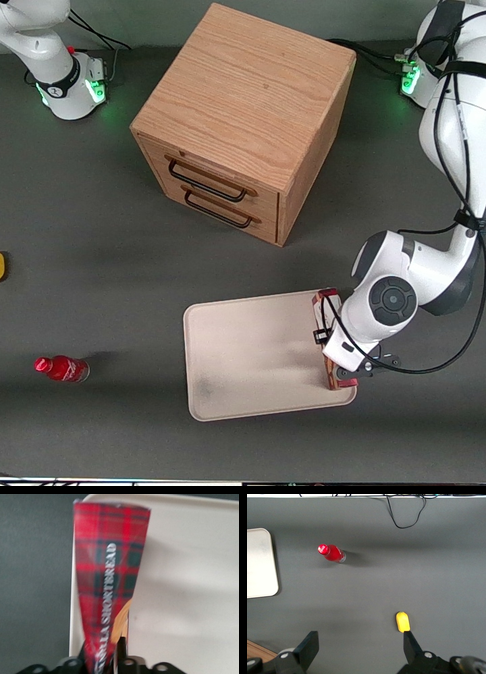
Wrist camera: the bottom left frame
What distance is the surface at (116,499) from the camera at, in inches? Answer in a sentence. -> Along the camera's viewing axis, the surface at (116,499) is 8 inches out.
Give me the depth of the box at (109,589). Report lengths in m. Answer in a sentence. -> Along the camera's viewing axis, the box at (109,589) is 0.10 meters out.
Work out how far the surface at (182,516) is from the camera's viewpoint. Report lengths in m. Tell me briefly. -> The surface at (182,516) sits 0.21 meters from the camera.
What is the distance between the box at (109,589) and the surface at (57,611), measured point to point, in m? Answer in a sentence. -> A straight line from the box at (109,589) to the surface at (57,611) would be 0.13 meters long.
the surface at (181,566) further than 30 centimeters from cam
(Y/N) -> N.
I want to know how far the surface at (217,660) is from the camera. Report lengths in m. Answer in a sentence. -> The camera sees the surface at (217,660) at a depth of 0.24 meters.
